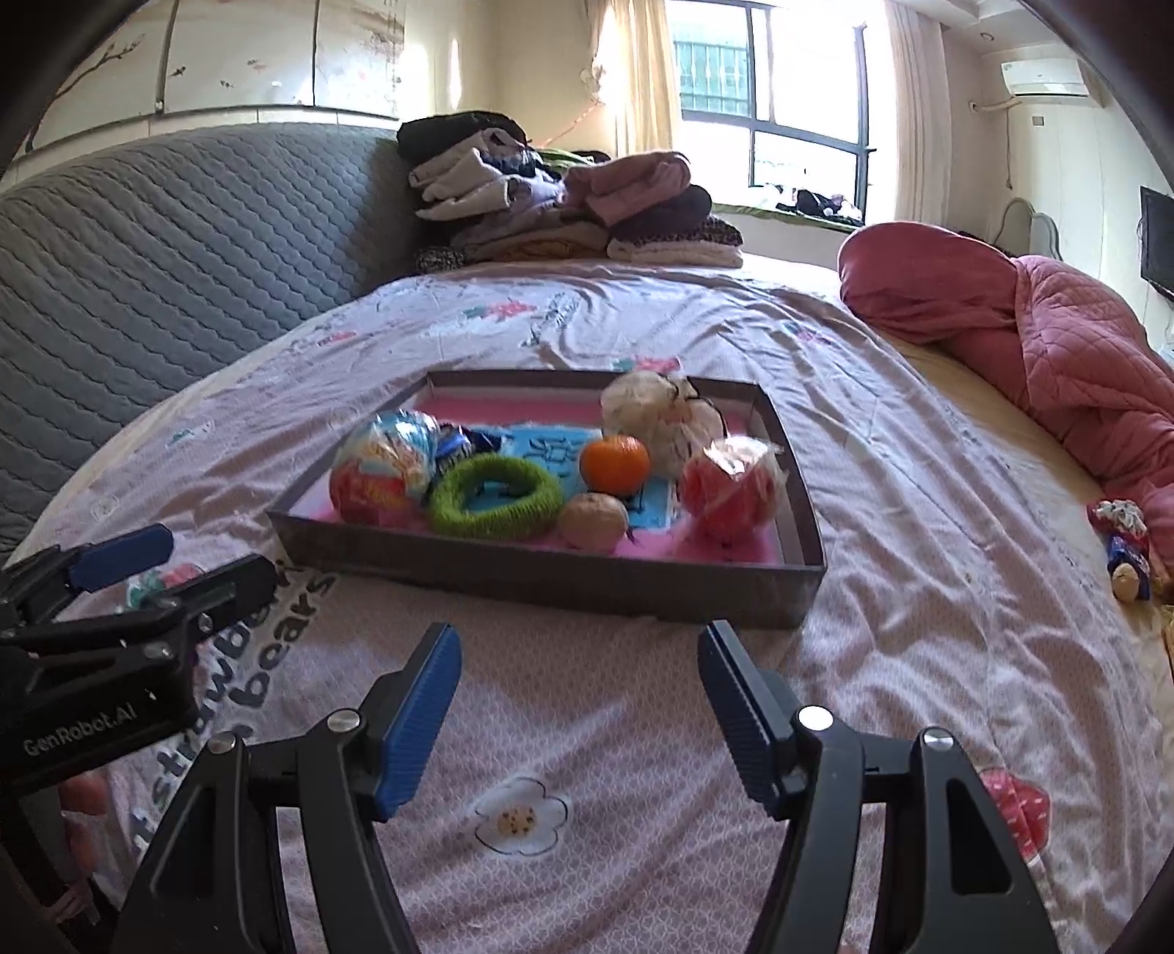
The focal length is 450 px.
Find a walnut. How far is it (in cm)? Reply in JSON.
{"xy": [593, 521], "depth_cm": 21.8}
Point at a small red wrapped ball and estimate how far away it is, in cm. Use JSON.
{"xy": [729, 483], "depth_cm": 19.8}
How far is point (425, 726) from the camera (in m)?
0.086
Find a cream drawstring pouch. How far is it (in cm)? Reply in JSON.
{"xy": [660, 414], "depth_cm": 29.3}
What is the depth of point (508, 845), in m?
0.122
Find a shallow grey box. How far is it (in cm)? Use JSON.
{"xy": [543, 577], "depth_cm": 20.1}
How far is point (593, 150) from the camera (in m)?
2.036
